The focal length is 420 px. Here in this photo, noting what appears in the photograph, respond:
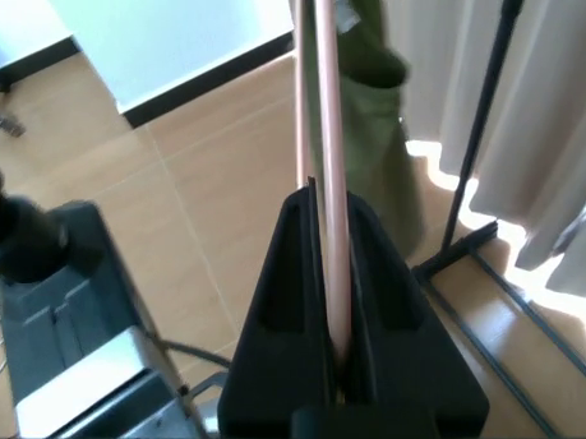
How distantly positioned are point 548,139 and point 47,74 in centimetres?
236.4

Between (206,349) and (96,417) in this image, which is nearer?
(96,417)

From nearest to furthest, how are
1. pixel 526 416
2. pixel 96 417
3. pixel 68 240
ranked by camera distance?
pixel 96 417 < pixel 68 240 < pixel 526 416

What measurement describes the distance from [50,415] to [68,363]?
0.050 meters

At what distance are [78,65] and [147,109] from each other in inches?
29.03

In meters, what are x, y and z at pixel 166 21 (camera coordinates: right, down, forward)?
(-0.472, -0.742, 1.546)

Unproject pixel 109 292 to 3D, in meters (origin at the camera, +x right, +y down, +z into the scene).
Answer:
(-0.202, 0.081, 0.455)

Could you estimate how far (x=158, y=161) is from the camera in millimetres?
1646

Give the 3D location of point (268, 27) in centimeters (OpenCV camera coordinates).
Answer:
(-10.3, -81.6, 175.9)

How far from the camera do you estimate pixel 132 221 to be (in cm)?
151.2

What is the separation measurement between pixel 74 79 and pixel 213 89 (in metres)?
0.837

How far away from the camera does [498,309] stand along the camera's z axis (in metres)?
1.054

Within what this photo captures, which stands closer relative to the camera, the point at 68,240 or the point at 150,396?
the point at 150,396

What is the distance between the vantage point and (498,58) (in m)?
0.635

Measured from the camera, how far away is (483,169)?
1.042 meters

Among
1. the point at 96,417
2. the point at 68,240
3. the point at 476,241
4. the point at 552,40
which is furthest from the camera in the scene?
the point at 476,241

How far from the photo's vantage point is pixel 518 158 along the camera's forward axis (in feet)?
2.843

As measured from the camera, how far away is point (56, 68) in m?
2.202

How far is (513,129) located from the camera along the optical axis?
86.0 cm

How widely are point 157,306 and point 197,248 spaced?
224mm

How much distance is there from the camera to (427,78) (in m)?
1.010

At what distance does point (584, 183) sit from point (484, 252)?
0.407 metres

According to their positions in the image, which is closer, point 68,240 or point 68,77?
point 68,240
